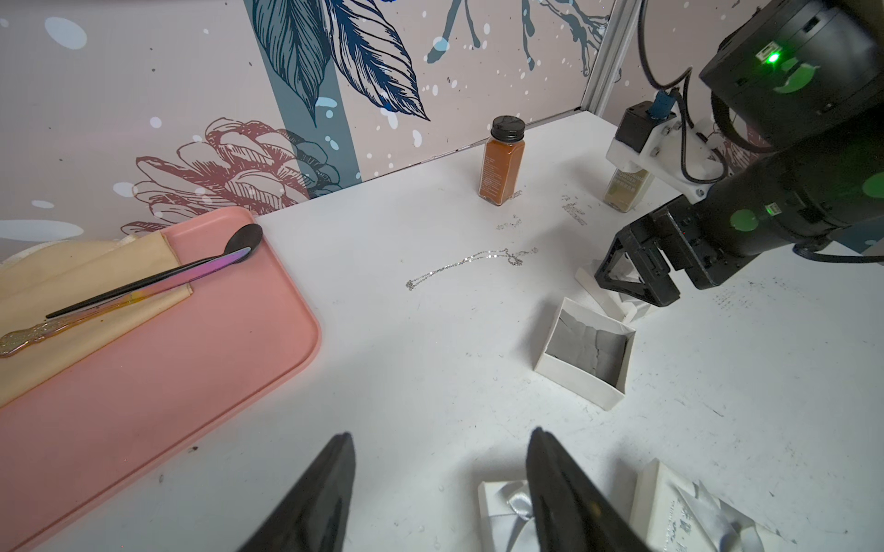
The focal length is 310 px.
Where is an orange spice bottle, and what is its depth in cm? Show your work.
Pixel: (504, 146)
Edge pixels: (484, 155), (520, 163)
Span in pixels = sqrt((520 - 484)^2 + (163 - 155)^2) = 37 px
Real span ≈ 4.9 cm
Depth = focal length * real span / span in pixels = 310 * 4.9 / 37 = 41.1 cm
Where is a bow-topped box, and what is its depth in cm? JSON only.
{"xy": [679, 518], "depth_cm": 20.2}
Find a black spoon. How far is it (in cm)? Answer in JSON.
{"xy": [247, 236], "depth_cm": 37.7}
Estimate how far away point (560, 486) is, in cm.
7.2
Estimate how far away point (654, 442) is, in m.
0.27
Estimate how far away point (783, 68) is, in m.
0.16
